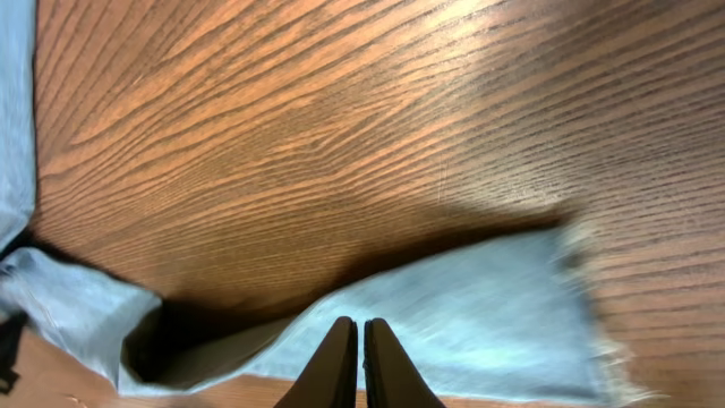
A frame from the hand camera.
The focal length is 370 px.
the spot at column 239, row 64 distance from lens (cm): 18
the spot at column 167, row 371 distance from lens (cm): 37
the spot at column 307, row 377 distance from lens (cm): 6
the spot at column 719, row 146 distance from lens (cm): 12
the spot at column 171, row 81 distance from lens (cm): 20
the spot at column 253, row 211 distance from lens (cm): 23
